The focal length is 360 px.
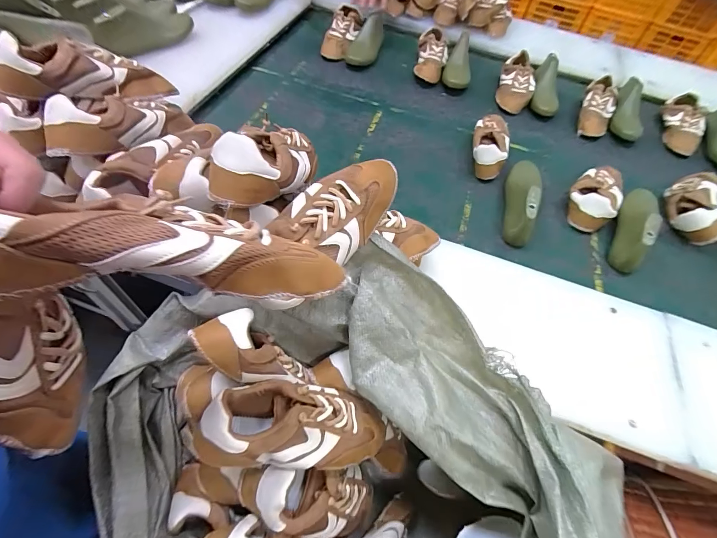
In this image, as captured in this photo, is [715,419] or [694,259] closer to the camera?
[715,419]

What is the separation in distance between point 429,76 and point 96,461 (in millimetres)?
1129

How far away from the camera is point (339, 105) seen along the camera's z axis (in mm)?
921

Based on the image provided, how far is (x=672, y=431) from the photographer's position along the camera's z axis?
50.0 cm

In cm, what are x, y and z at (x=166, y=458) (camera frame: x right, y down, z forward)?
(-25.9, 25.6, 48.1)

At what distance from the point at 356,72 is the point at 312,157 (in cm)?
63.2

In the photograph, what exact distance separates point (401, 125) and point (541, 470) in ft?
2.63

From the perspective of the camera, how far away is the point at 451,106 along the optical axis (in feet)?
3.22

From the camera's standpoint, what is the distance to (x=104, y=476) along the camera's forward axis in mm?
417

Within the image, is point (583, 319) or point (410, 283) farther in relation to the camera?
point (583, 319)

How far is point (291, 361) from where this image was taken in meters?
0.49

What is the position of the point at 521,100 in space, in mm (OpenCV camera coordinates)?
(462, -479, 1011)

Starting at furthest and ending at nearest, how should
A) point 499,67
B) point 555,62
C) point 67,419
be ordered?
point 499,67 → point 555,62 → point 67,419

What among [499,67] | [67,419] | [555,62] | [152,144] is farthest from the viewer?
[499,67]

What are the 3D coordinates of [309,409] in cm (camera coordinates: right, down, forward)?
(-5.7, 16.2, 41.0)

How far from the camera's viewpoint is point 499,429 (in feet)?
1.46

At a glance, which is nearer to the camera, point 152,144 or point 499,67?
point 152,144

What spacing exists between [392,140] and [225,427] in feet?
2.44

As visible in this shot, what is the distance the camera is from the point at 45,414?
27.9cm

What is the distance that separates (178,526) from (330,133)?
2.626 feet

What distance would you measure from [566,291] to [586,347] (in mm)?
97

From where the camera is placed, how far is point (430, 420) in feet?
1.39

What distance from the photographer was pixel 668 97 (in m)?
1.08
